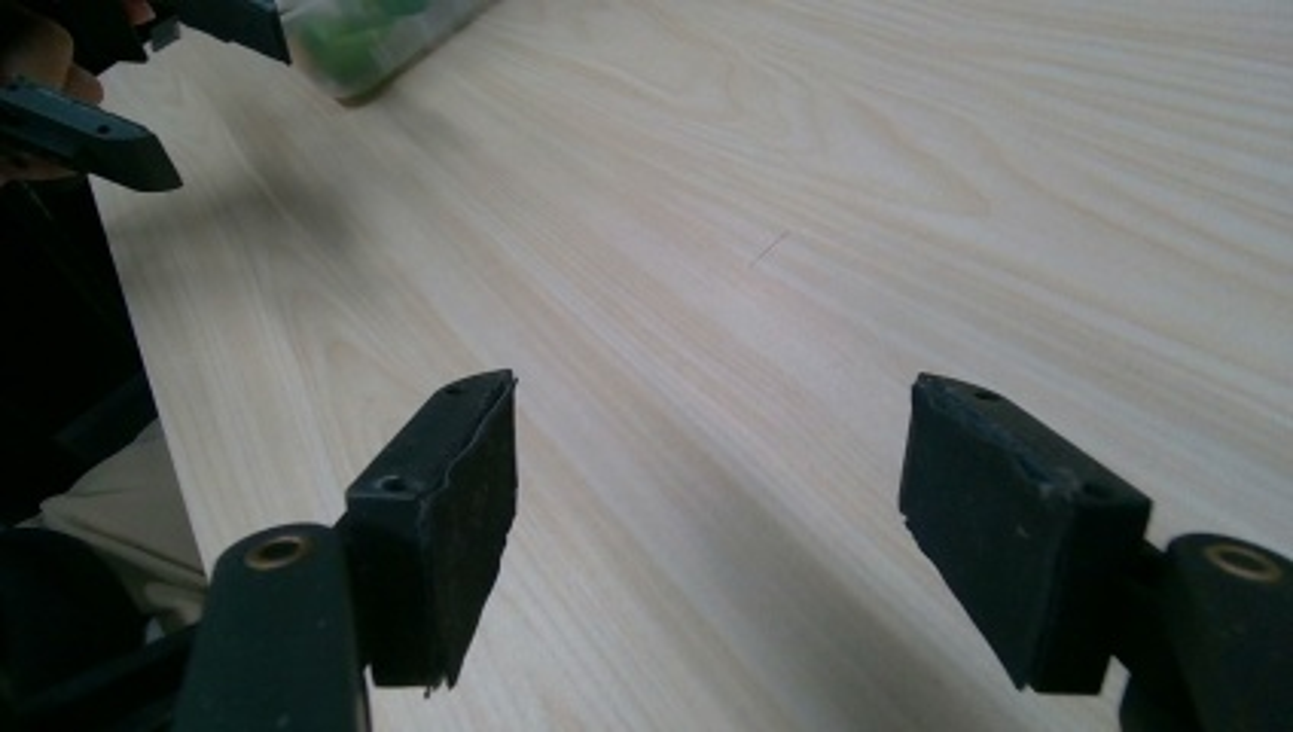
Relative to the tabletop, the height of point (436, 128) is 0.0 in.
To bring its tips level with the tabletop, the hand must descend 2.3 in.
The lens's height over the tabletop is 6.0 in.
